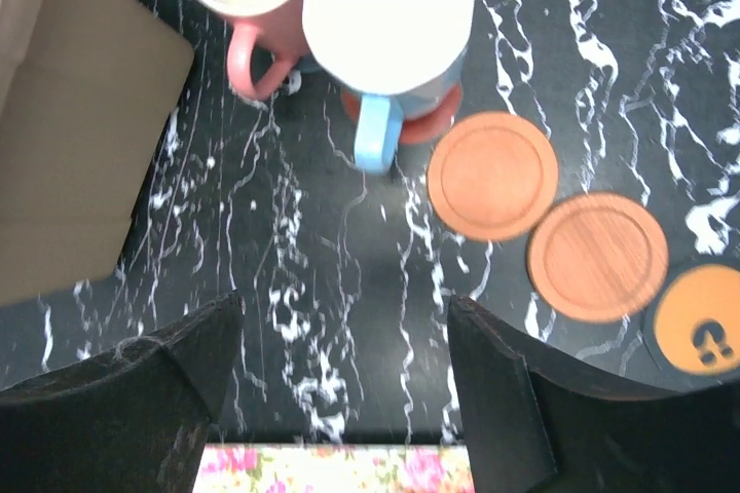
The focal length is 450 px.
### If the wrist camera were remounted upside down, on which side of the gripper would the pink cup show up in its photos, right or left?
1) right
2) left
1

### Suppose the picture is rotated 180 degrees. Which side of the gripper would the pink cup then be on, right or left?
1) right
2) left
1

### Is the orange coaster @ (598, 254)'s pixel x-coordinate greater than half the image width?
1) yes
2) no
1

